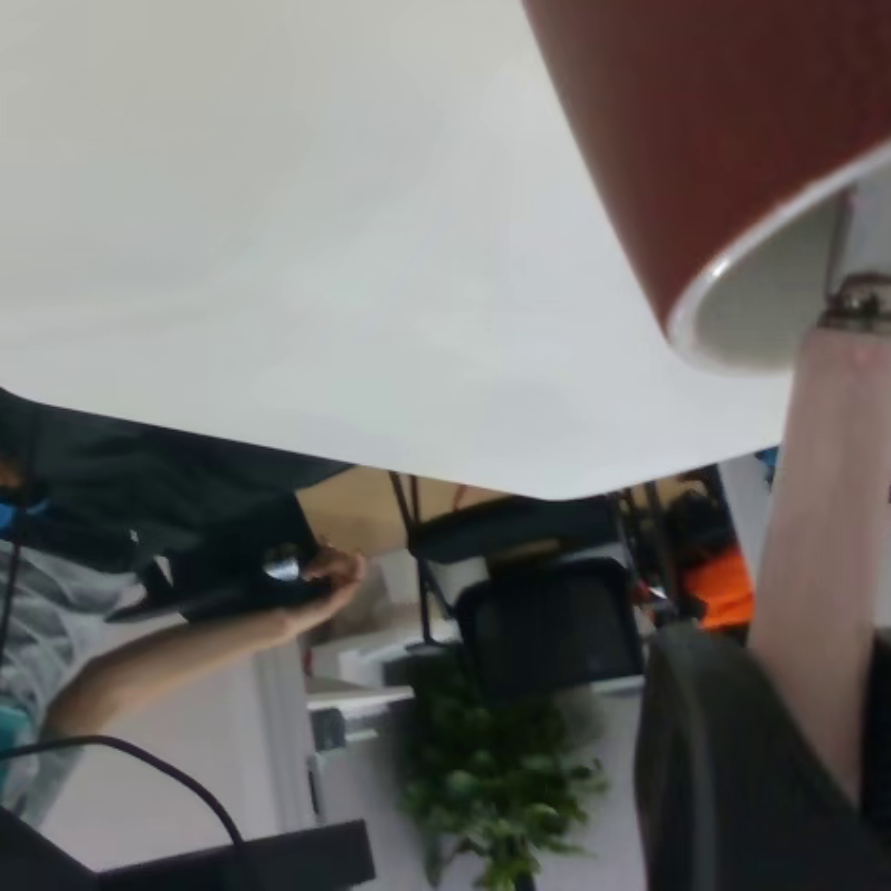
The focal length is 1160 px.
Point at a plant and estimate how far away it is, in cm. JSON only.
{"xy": [492, 791], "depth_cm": 310.1}
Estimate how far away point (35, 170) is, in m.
0.237
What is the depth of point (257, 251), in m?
0.276
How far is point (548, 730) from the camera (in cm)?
315.0
